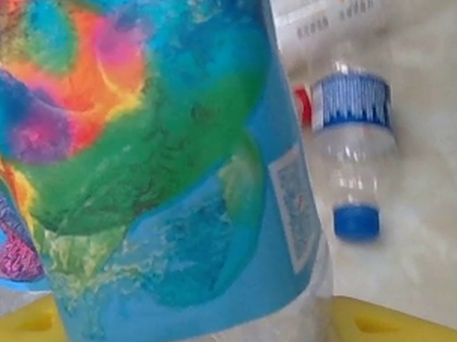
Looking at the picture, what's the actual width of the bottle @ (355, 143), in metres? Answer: My estimate is 0.056 m.
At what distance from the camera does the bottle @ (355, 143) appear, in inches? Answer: The depth is 15.9 in.
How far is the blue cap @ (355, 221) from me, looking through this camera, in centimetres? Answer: Around 39.2 cm.
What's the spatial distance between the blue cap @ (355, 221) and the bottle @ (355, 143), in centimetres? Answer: My estimate is 5.3 cm.
